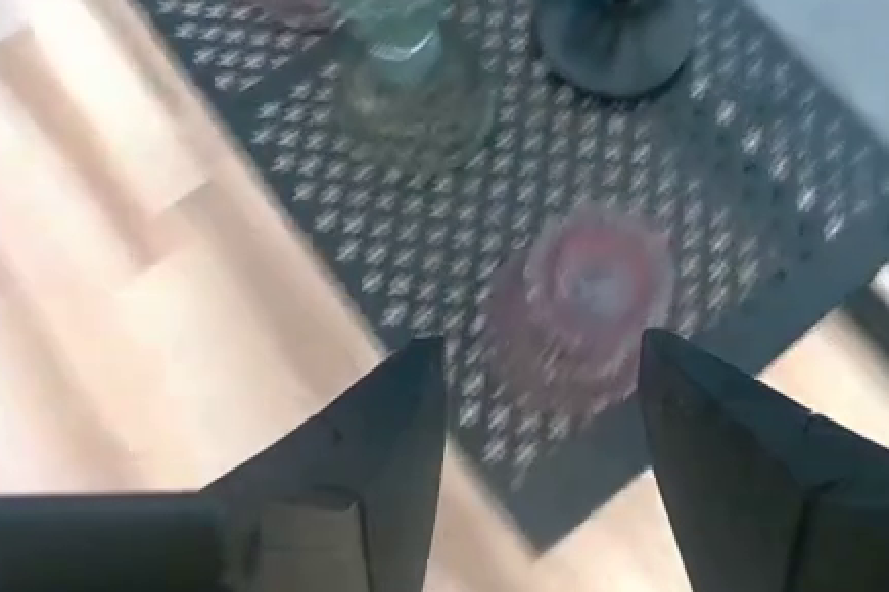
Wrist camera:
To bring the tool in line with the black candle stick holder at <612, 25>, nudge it right.
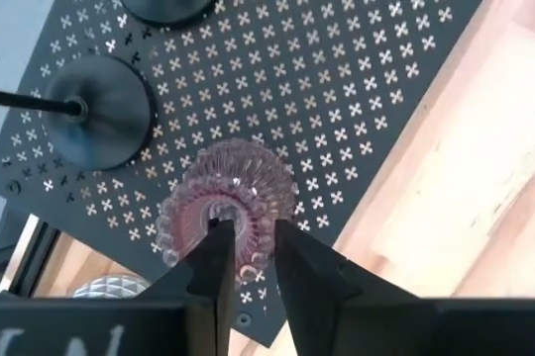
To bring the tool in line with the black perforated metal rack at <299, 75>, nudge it right.
